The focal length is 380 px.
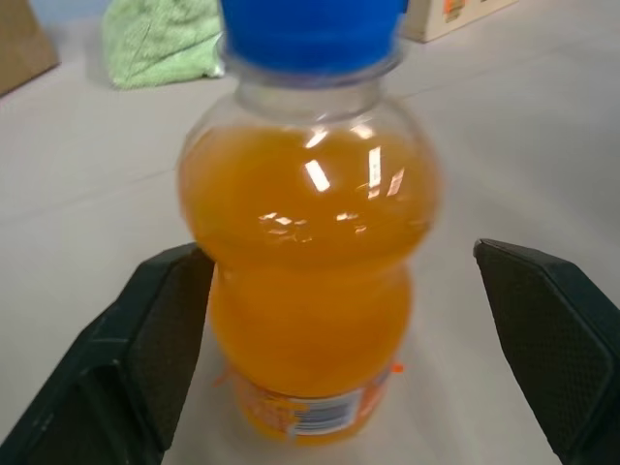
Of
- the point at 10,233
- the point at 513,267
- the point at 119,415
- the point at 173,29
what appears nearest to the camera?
the point at 119,415

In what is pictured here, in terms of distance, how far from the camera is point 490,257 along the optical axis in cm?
9.6

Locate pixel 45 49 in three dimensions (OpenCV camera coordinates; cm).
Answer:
(-23.3, -16.1, 33.1)

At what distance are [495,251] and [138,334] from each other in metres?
0.081

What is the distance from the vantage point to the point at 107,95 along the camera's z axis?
330 mm

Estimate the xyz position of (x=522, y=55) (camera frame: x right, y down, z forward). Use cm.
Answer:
(21.1, -17.7, 37.8)

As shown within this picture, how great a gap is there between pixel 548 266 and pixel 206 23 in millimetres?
341

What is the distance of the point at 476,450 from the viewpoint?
130 millimetres

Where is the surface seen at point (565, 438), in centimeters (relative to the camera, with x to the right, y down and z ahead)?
(4.3, 3.5, 6.4)

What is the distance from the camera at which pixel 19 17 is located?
0.309 m

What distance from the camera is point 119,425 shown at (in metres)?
0.061

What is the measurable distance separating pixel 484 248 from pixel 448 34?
1.332 feet

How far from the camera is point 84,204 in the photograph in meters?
0.223

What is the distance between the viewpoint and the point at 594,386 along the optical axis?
59 mm

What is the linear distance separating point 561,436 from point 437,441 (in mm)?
78

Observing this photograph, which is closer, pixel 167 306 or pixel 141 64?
pixel 167 306

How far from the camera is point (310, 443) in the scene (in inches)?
4.94

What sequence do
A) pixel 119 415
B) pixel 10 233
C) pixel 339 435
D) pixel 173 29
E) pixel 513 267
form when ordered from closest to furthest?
pixel 119 415 → pixel 513 267 → pixel 339 435 → pixel 10 233 → pixel 173 29

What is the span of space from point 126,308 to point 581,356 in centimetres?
7.6

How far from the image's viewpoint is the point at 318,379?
0.329 feet

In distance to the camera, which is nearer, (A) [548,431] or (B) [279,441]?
(A) [548,431]

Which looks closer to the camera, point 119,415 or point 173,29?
point 119,415
